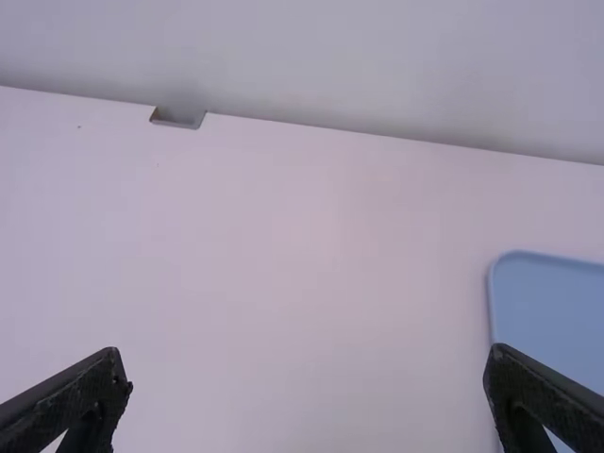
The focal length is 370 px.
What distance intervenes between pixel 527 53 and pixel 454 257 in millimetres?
213

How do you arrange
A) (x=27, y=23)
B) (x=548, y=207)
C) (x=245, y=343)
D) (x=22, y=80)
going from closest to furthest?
(x=245, y=343) → (x=548, y=207) → (x=27, y=23) → (x=22, y=80)

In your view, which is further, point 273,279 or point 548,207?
point 548,207

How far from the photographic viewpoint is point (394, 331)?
0.319 meters

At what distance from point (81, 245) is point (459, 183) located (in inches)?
15.61

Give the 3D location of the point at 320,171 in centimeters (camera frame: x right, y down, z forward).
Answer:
(1.9, -6.6, 41.3)

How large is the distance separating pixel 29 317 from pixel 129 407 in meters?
0.125

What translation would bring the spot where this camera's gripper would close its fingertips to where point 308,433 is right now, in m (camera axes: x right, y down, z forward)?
(0.003, 0.118, 0.183)

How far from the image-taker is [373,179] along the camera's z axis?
1.337ft

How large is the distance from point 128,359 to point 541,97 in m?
0.480

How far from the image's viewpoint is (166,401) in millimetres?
288

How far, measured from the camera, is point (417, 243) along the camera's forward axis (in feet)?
1.201

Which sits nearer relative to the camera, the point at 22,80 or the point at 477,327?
the point at 477,327

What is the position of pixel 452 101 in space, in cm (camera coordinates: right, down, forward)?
(16.9, -14.7, 41.7)

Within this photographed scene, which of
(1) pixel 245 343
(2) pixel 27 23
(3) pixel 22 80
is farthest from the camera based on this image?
(3) pixel 22 80

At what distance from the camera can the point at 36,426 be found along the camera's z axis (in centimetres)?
6.5

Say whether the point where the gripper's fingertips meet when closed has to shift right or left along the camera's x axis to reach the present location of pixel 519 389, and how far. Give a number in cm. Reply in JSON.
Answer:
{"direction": "right", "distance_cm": 4.6}

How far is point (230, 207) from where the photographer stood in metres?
0.385

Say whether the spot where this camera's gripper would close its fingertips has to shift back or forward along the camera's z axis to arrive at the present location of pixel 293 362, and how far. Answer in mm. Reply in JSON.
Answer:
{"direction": "forward", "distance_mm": 210}

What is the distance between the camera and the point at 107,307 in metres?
0.326

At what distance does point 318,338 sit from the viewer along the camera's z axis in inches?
12.42

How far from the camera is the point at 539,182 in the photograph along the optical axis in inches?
16.12

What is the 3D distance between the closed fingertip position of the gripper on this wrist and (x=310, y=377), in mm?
221

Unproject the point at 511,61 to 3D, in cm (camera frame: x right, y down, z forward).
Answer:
(21.0, -17.0, 36.9)

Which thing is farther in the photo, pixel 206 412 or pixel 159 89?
pixel 159 89

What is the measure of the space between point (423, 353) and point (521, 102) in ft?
0.973

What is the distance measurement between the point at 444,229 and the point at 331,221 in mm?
115
